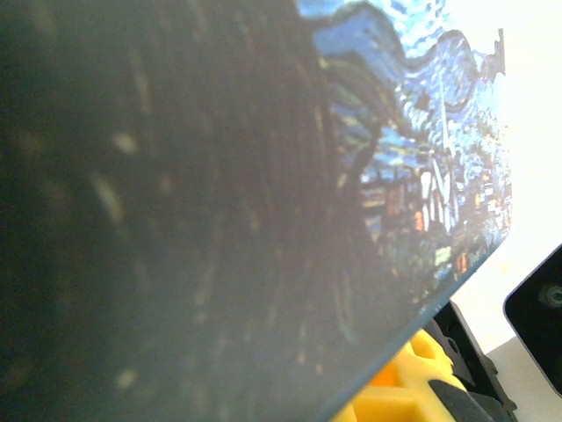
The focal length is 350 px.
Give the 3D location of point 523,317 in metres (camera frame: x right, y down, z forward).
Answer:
(0.095, 0.041, 0.131)

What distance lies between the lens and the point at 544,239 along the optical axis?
1.595 ft

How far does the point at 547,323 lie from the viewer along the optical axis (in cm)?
12.5

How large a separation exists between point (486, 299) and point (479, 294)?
12mm

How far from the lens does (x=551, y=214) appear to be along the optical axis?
1.581 feet

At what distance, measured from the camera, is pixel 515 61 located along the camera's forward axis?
50.7 centimetres

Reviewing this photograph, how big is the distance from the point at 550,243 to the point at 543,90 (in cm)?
21.8

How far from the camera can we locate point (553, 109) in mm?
479

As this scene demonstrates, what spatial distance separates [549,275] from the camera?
0.125 metres

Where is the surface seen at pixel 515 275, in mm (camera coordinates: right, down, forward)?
(354, 95, 508)

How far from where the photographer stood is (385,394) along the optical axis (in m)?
0.059

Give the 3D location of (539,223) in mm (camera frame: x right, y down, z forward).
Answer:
(377, 17, 490)

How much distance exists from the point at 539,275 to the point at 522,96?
0.495 m

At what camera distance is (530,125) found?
1.627 feet

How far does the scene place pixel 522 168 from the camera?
501mm
